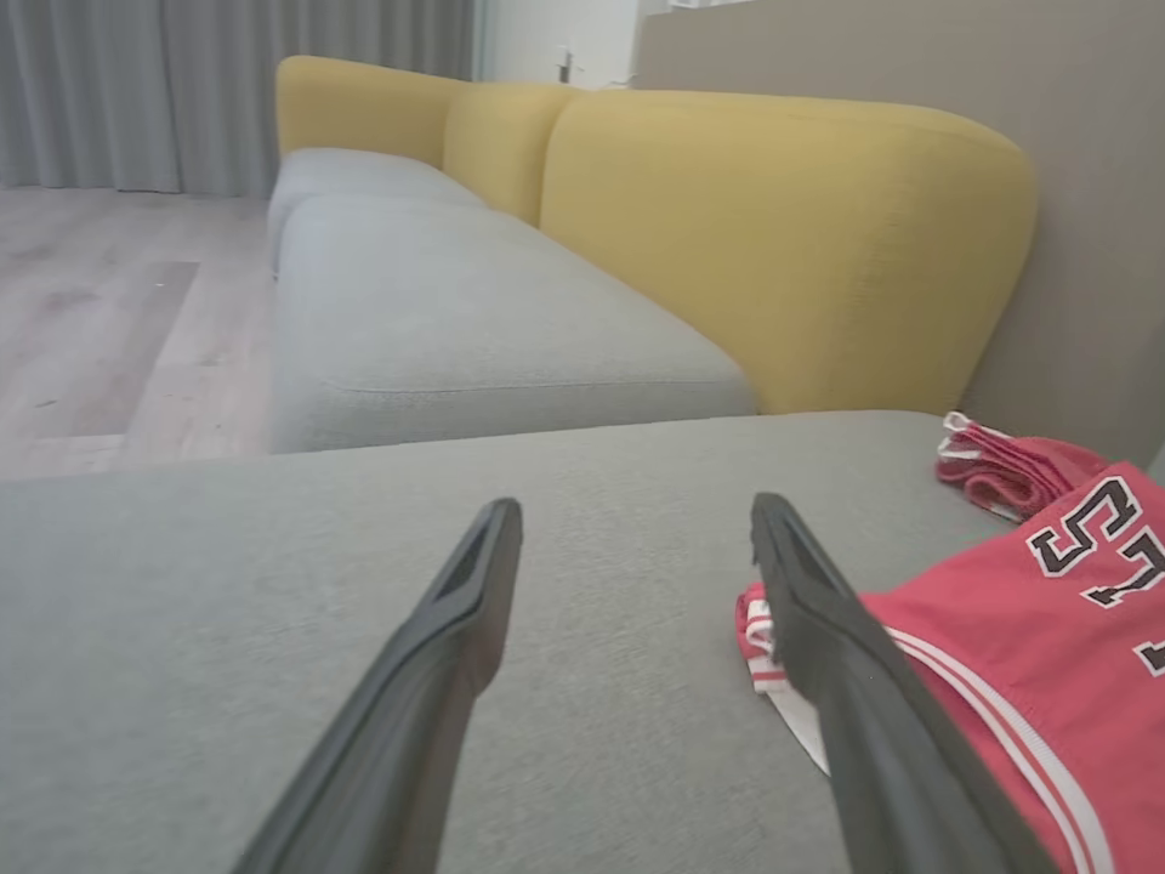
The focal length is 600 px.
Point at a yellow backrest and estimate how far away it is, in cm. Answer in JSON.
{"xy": [818, 222], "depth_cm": 74.6}
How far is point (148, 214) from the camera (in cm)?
244.8
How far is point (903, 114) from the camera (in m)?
0.699
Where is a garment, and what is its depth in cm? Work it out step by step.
Pixel: (1012, 471)
Opposite edges: (1004, 517), (1027, 437)
Apparent span = √((1027 - 1004)² + (517 - 437)²) = 83 px
Actual span ≈ 6.2 cm
Distance from the camera = focal length × actual span / apparent span = 600 × 6.2 / 83 = 44.8 cm
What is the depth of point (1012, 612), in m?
0.255
